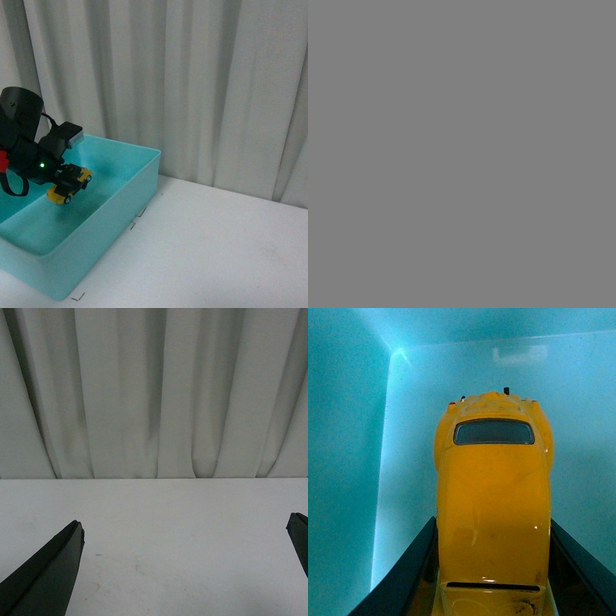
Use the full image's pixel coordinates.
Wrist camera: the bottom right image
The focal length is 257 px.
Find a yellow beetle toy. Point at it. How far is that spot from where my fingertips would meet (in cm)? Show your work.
Where the fingertips would meet: pixel (485, 519), depth ≈ 10.2 cm
Yellow beetle toy: pixel (493, 500), depth ≈ 7.7 cm
Ahead = object depth − fingertip depth = 7.7 − 10.2 = -2.5 cm
Right of the fingertips ≈ 0.0 cm
Down from the fingertips ≈ -1.1 cm
Straight-line distance = √(ahead² + right² + down²) = √((-2.5)² + 0.0² + (-1.1)²) = 2.7 cm
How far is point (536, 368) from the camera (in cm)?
15.5
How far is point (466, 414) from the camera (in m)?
0.089
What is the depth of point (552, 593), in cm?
8.4
